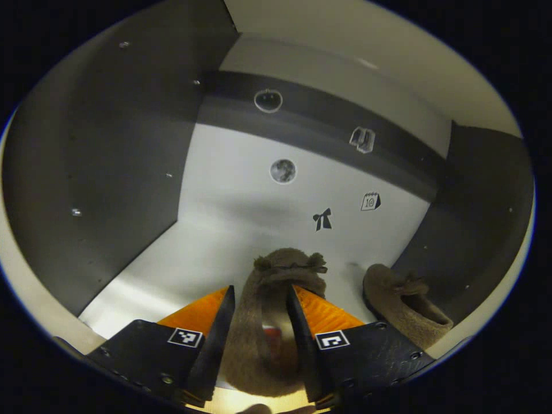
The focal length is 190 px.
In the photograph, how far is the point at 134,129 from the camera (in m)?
0.12

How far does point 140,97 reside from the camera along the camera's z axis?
10.0 cm

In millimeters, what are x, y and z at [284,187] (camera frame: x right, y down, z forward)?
(14, -34, 275)

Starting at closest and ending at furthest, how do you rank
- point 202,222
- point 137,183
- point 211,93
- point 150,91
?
1. point 150,91
2. point 137,183
3. point 211,93
4. point 202,222

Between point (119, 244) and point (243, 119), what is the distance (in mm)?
245

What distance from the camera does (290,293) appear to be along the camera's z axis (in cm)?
13.1

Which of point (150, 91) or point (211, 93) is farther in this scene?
point (211, 93)

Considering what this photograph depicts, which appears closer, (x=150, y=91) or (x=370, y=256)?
(x=150, y=91)

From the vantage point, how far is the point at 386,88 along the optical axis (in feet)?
0.69

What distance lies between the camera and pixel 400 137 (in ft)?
0.79

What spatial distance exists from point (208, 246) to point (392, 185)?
328mm

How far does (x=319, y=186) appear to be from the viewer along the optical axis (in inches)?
10.79

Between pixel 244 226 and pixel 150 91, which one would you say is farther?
pixel 244 226

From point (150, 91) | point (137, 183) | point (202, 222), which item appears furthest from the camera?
point (202, 222)

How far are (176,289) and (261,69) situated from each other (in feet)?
1.18

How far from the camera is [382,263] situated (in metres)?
0.33

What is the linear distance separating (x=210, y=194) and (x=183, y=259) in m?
0.12

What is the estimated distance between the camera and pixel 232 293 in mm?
128

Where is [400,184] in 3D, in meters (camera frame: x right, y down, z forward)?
(0.221, -0.046, 0.270)

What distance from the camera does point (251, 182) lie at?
0.895 feet

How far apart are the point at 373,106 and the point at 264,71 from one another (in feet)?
0.60

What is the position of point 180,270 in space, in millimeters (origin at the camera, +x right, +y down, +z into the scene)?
(-124, 94, 202)

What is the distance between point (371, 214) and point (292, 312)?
0.25 m
